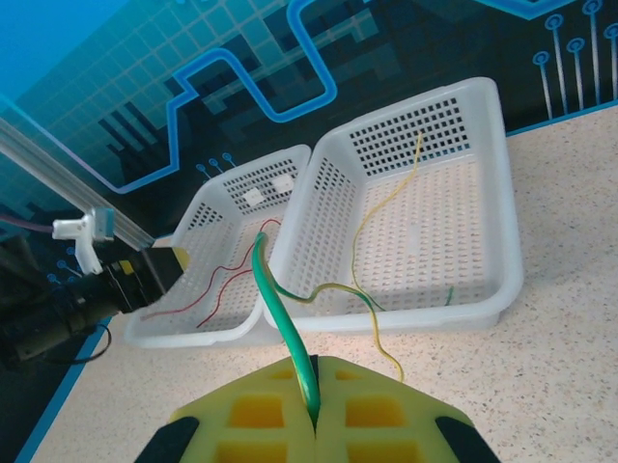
From the camera's viewpoint, the farther of point (556, 304) and point (489, 181) is point (489, 181).
The distance from point (178, 332) to point (556, 304) is 20.4 in.
The camera sees point (29, 79) at a depth of 26.7 in.
From the look of it, point (141, 125) is 27.8 in from the camera.
The real-world distance between point (141, 125) and point (454, 140) is approximately 21.8 in.
